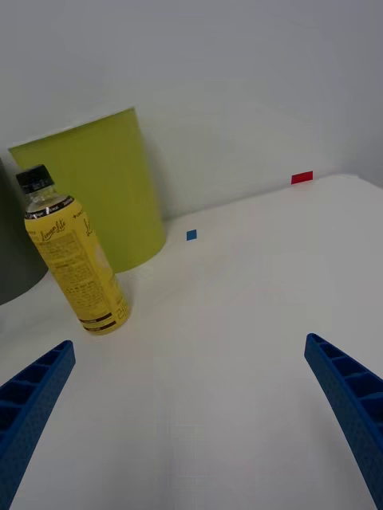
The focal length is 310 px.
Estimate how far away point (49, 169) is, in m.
0.41
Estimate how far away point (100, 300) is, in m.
0.36
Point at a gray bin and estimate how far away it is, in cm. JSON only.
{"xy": [13, 262], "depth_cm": 52.0}
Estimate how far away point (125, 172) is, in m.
0.45
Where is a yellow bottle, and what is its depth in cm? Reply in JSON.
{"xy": [73, 259], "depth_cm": 33.4}
